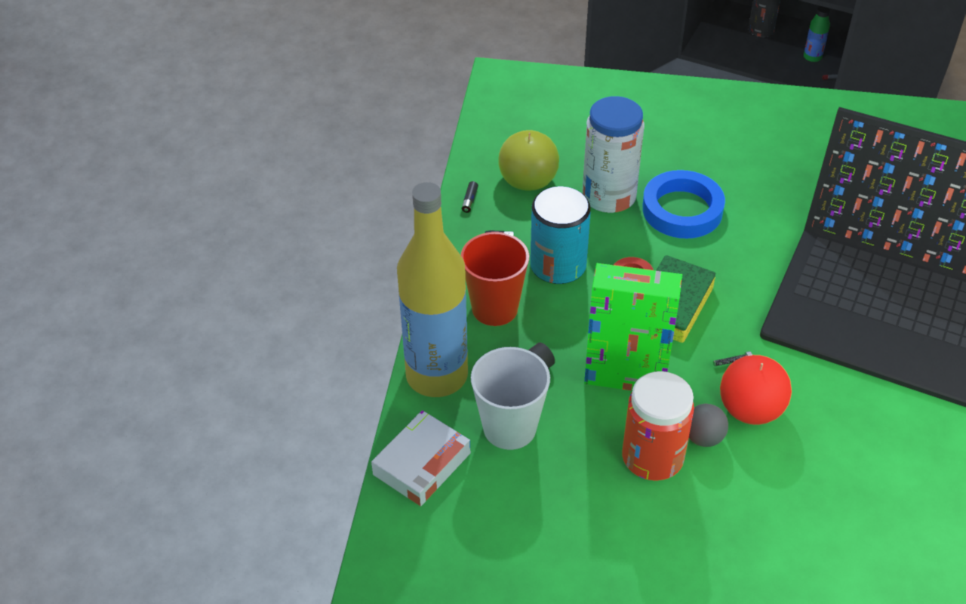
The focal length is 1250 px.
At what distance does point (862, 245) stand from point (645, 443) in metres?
0.483

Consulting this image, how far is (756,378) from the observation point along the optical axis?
1.427m

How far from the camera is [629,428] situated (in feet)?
4.532

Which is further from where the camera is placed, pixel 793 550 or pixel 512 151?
pixel 512 151

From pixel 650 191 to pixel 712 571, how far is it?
572 millimetres

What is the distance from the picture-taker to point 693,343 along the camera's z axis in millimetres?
1558

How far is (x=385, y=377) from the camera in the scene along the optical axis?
2478 mm

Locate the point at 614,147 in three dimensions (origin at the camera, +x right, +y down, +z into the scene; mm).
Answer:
(171, -200, 1622)

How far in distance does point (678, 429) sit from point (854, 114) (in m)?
0.491

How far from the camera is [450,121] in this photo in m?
3.000

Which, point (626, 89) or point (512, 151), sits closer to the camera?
point (512, 151)

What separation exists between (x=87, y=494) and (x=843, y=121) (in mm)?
1504

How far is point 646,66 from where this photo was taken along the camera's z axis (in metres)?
3.095

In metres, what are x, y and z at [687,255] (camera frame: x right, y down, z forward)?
(0.272, -0.062, 1.660)

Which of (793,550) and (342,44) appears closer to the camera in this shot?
(793,550)

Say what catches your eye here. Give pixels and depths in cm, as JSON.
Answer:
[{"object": "bolt", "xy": [730, 359], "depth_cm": 152.9}, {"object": "laptop", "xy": [882, 259], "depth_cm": 163.5}]

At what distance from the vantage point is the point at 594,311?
141.7 centimetres

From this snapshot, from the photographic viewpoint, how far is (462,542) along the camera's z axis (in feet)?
4.499
